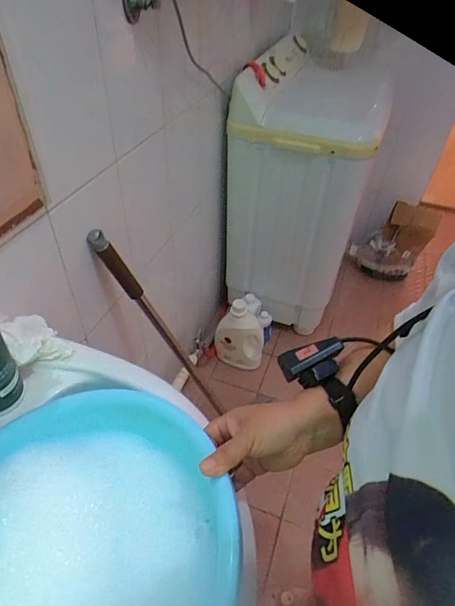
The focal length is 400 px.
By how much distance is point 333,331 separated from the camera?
184.0 cm

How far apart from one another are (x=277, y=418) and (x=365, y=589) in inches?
6.69

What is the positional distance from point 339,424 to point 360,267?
171.1 centimetres

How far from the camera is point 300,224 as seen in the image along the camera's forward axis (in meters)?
1.329

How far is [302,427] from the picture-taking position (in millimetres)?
394

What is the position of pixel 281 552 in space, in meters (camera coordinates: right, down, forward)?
(0.152, 0.698, 1.111)

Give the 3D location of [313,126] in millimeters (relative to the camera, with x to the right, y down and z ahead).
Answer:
(271, -553, 1243)

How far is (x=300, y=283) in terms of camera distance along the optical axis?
152.0cm

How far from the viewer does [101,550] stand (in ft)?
1.417

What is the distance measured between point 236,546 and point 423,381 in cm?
29.8

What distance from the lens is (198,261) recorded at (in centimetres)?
140.6

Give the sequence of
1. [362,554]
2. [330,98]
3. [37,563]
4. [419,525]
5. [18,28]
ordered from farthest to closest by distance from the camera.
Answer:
[330,98], [18,28], [37,563], [362,554], [419,525]

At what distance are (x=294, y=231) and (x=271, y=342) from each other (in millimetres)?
550

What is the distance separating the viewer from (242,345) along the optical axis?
1535mm

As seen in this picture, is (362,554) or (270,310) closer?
(362,554)

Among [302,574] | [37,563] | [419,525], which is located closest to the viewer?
[419,525]

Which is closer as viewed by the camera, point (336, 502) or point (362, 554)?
point (362, 554)

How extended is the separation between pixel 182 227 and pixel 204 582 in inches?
39.71

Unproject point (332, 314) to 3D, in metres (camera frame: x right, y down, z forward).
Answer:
(0.487, 0.053, 1.840)

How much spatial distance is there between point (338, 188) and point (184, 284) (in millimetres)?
628

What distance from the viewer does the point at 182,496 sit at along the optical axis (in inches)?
18.01

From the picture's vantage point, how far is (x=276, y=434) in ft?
1.273
